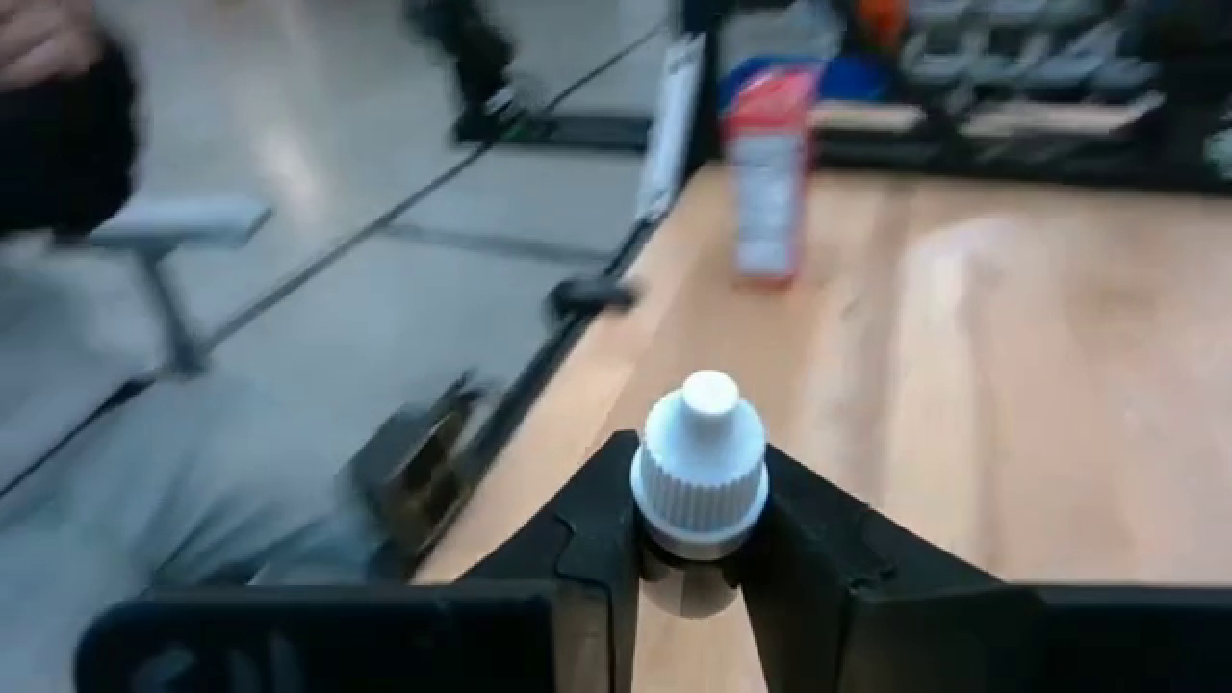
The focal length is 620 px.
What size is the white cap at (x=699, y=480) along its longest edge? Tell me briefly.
The estimated length of the white cap at (x=699, y=480) is 1 inch.
